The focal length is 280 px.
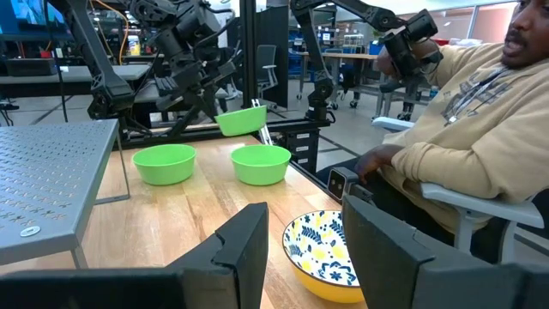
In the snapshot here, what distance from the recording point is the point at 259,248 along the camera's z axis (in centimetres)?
8.3

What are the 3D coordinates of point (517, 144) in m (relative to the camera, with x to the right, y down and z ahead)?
(0.416, -0.022, 0.474)

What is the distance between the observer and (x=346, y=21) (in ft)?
12.183

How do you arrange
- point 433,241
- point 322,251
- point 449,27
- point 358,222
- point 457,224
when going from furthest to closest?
point 449,27
point 457,224
point 322,251
point 358,222
point 433,241

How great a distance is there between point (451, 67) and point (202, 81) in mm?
583

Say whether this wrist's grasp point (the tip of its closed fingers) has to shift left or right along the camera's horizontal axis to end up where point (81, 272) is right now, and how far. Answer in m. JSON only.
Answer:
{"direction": "left", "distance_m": 0.036}

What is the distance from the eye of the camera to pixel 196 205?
45.4cm

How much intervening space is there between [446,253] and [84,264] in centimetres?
23.3

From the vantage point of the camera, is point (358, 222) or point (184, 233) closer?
point (358, 222)

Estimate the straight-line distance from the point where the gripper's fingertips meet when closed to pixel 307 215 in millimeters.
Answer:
226

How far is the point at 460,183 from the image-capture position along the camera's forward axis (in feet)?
1.668

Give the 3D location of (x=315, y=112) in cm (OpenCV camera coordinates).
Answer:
(13.1, -15.2, 95.3)

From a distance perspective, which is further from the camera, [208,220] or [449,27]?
[449,27]

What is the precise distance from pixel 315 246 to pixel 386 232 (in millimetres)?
278

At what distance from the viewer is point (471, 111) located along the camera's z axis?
57.0cm

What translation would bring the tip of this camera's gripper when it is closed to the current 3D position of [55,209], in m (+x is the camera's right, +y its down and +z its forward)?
(-0.166, 0.018, 0.084)

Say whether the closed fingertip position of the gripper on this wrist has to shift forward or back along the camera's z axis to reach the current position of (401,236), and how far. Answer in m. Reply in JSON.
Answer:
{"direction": "back", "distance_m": 0.039}

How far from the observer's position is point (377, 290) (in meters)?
0.076

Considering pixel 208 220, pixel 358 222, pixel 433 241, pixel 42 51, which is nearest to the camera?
pixel 433 241

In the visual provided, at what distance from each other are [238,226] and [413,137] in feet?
2.178

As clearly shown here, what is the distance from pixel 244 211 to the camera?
3.59 inches

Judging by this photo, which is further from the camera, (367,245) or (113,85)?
(113,85)

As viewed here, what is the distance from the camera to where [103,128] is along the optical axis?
0.385m

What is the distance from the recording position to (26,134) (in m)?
0.354

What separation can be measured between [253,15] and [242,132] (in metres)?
0.346

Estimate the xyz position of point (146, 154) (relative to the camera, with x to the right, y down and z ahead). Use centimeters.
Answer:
(-27.4, -0.7, 58.0)

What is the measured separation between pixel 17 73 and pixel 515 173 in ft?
4.613
